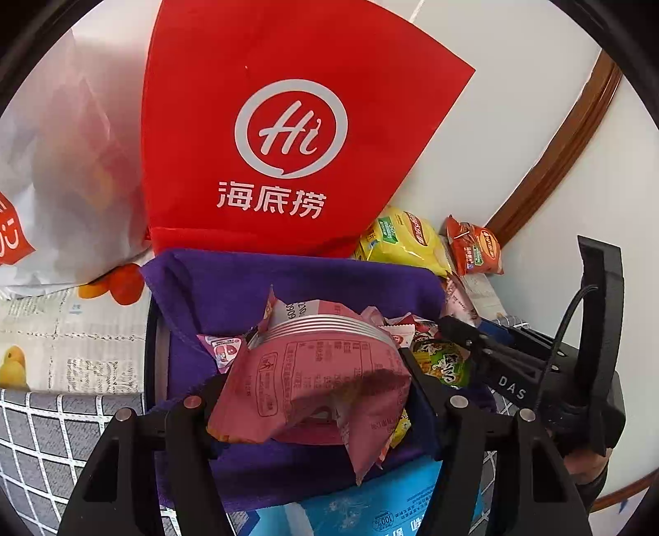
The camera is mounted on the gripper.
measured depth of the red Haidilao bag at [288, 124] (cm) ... 15
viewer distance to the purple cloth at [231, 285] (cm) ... 23
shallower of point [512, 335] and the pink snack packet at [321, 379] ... pink snack packet at [321, 379]
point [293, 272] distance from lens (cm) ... 25
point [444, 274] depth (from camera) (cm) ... 37
